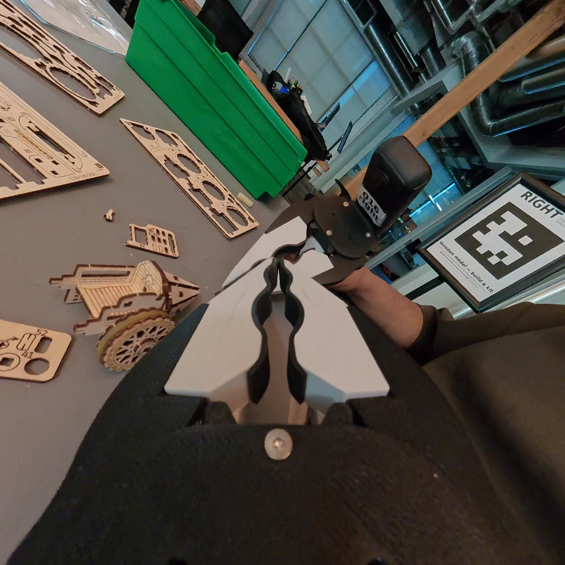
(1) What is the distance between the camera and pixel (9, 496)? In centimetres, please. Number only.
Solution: 7.8
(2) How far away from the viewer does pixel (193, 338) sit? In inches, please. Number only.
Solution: 3.1
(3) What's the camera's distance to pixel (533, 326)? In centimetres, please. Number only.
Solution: 28.8
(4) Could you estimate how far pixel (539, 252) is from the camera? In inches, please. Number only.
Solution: 22.7
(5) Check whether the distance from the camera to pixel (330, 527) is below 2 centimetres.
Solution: No.
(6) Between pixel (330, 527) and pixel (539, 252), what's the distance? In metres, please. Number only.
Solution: 0.825
